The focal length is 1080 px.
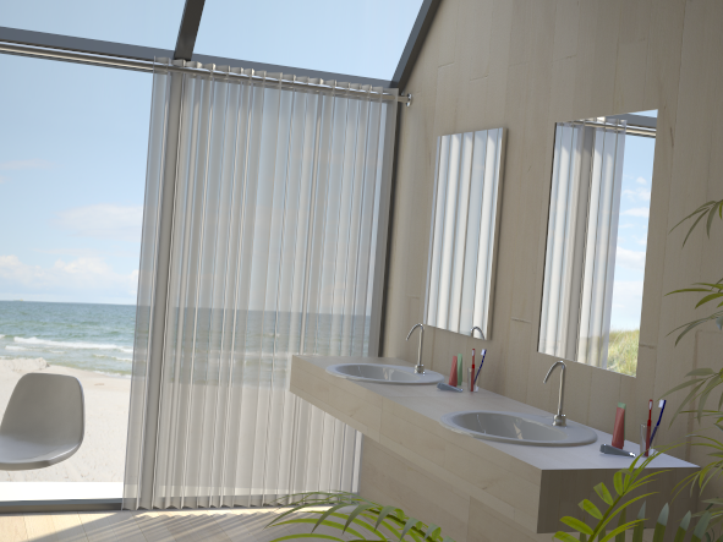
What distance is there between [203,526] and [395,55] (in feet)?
37.0

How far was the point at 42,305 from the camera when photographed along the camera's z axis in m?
14.9

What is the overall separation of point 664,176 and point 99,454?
42.4ft

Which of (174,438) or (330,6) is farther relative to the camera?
(330,6)

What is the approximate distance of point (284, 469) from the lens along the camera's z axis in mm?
5303

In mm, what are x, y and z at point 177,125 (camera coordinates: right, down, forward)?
(-835, -666, 5004)

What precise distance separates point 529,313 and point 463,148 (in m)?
0.94

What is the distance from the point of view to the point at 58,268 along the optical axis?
14.9 metres

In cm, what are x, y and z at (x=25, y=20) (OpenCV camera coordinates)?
(-443, -332, 1460)

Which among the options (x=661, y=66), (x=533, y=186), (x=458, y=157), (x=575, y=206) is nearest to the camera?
(x=661, y=66)

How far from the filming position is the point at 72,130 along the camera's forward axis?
14.8m

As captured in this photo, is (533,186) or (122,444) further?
(122,444)

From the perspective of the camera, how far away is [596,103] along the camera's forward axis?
375cm

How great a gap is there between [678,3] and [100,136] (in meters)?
12.5

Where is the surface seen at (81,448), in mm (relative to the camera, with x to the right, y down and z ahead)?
(-3809, 2419, 15081)

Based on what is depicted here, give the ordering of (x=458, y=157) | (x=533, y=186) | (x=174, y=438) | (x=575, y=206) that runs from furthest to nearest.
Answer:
(x=174, y=438) → (x=458, y=157) → (x=533, y=186) → (x=575, y=206)

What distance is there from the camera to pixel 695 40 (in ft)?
10.6

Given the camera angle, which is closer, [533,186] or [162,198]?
[533,186]

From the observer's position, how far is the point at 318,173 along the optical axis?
5306mm

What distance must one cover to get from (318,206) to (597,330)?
1987 millimetres

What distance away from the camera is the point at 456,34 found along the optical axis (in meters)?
4.91

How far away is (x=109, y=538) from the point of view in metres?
4.68

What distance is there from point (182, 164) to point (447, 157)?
1.22 m
